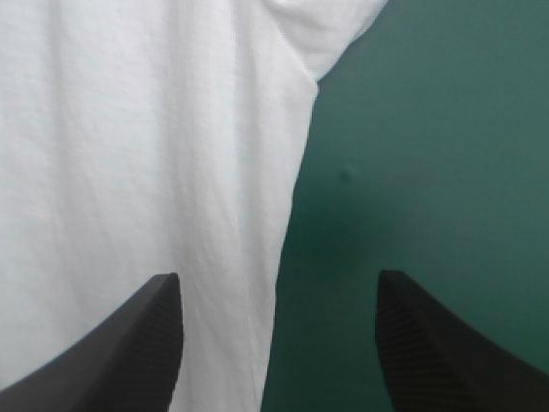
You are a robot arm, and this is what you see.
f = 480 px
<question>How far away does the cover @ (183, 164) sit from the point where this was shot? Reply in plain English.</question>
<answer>The camera is 167 millimetres from the cover @ (183, 164).</answer>
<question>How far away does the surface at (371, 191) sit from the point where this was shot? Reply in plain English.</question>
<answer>The camera is 171 millimetres from the surface at (371, 191).</answer>
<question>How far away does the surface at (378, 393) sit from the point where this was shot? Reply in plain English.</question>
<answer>The camera is 183 millimetres from the surface at (378, 393).</answer>
